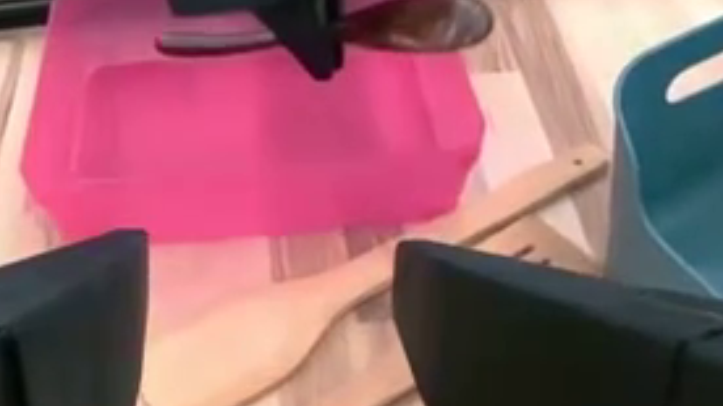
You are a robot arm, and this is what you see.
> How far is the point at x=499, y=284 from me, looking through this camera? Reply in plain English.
Roughly 0.093 m from the viewpoint.
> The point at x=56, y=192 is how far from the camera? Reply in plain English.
Looks like 0.455 m.
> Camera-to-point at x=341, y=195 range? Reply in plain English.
It's roughly 0.473 m from the lens.
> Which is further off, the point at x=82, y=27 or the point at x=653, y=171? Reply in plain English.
My answer is the point at x=82, y=27.
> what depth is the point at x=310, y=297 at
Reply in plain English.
Close to 0.475 m.
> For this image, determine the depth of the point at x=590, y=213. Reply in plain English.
Approximately 0.516 m.
